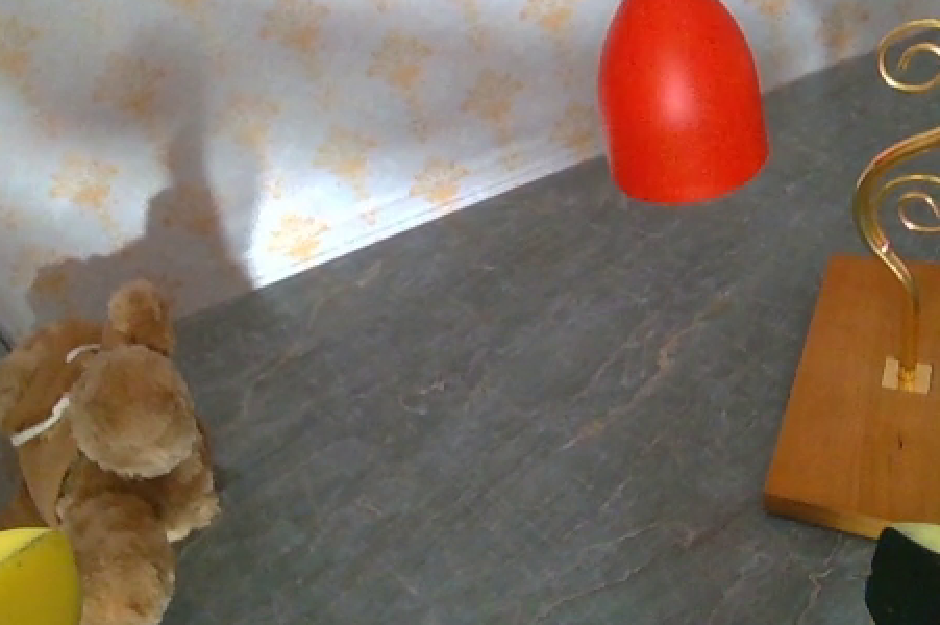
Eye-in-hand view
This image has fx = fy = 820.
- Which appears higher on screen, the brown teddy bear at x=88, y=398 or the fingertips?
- In the 2D image, the brown teddy bear at x=88, y=398 appears higher than the fingertips.
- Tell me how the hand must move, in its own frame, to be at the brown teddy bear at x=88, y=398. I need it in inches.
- The TCP reaches the brown teddy bear at x=88, y=398 after a tool-frame translation of 7.8 in to the left, 7.1 in down and 11.4 in forward.
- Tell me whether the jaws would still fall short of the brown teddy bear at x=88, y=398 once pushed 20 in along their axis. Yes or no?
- No
